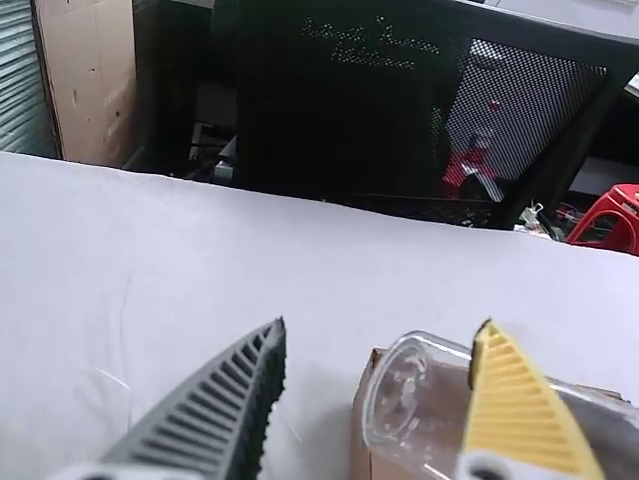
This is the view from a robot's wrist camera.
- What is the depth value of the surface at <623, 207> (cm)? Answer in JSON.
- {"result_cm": 178.2}
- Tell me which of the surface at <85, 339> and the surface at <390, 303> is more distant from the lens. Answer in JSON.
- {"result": "surface at <390, 303>"}
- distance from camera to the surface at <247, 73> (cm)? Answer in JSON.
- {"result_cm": 59.2}
